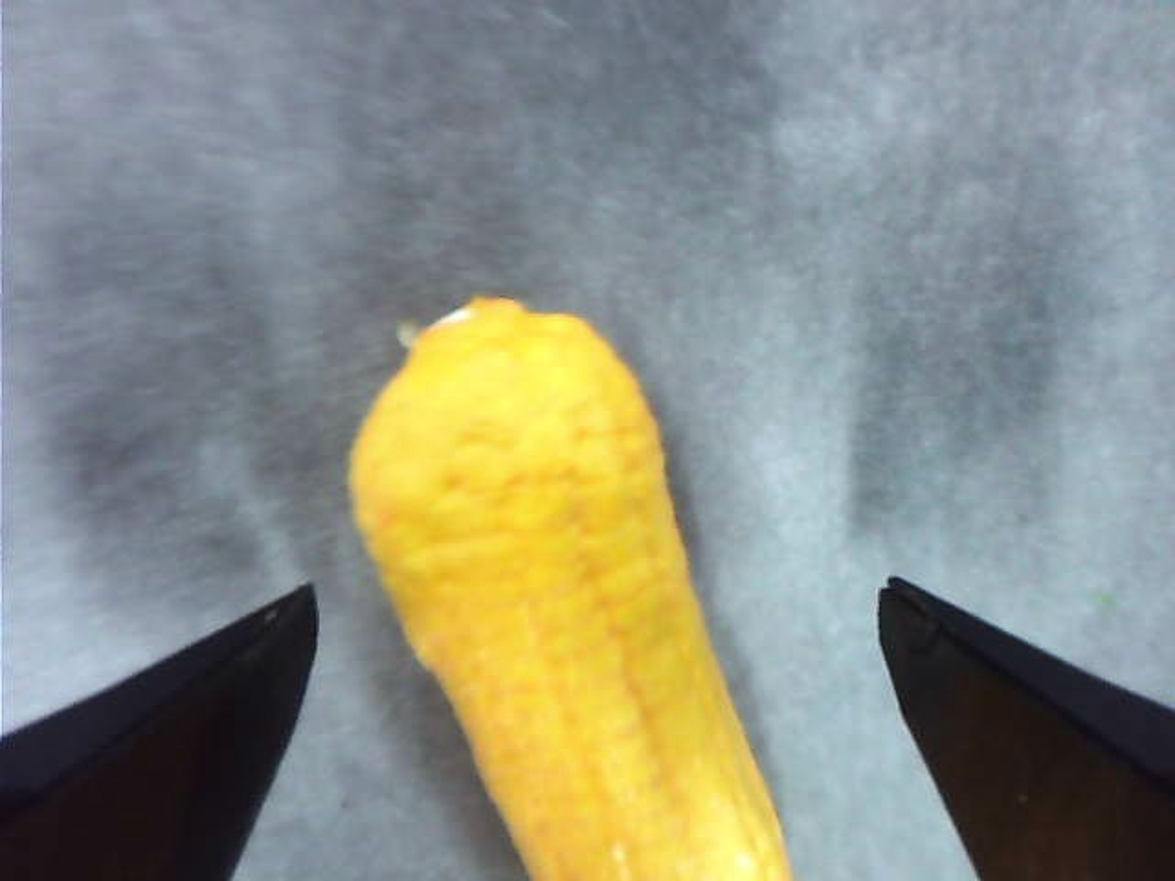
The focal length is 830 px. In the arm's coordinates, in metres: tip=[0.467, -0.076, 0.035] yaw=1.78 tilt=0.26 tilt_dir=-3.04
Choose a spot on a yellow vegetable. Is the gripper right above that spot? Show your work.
Yellow vegetable: at (516, 522)
Where the gripper would land: (600, 610)
Error right in the picture ≈ -0.012 m
Error up in the picture ≈ 0.019 m
Picture right, in the arm's axes = (cos(yaw), sin(yaw)) = (cos(1.78), sin(1.78)) = (-0.208, 0.978)
Picture up, in the arm's axes = (-sin(yaw), cos(yaw)) = (-0.978, -0.208)
Move = error right × picture right + error up × picture up = -0.012 × (-0.208, 0.978) + 0.019 × (-0.978, -0.208) = (-0.016, -0.016) m
Goal = tip + move = (0.467, -0.076) + (-0.016, -0.016) = (0.451, -0.092) m
Distance to move = √((-0.016)² + (-0.016)²) = 0.023 m
Lined up (within 0.02 m)? 0.023 ≥ 0.02, so no
